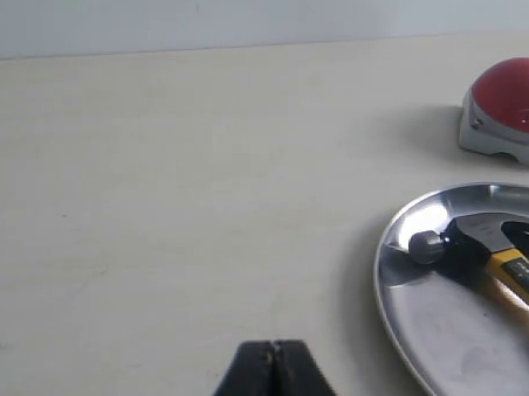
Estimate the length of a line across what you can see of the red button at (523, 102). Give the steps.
True span ~ 6.9 cm
Endpoints: (523, 57), (523, 131)
Apparent span = 131 - 57 = 74 px
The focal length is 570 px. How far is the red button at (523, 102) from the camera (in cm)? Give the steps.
Depth = focal length * true span / apparent span = 570 * 6.9 / 74 = 53.1 cm
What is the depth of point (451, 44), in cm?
70.1
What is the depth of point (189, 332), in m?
0.351
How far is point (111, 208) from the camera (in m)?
0.422
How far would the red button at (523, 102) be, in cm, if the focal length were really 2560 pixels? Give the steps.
Depth = focal length * true span / apparent span = 2560 * 6.9 / 74 = 238.7 cm
